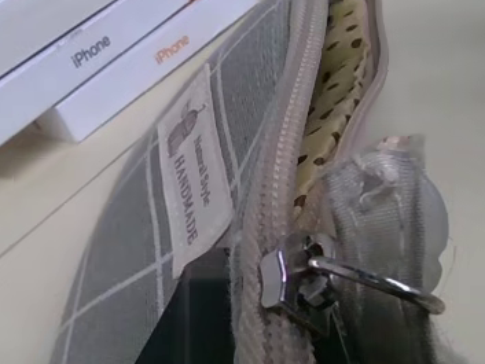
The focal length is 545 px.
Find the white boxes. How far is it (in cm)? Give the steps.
Location: (65, 47)
Endpoints: (53, 46), (78, 84)
Size in pixels = √((78 − 53)² + (84 − 46)²) = 45 px
Physical size ≈ 2.5 cm
Distance = focal length × physical size / size in pixels = 545 × 2.5 / 45 = 30.3 cm
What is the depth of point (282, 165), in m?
0.080
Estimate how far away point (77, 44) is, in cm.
30.8
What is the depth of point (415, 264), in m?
0.062
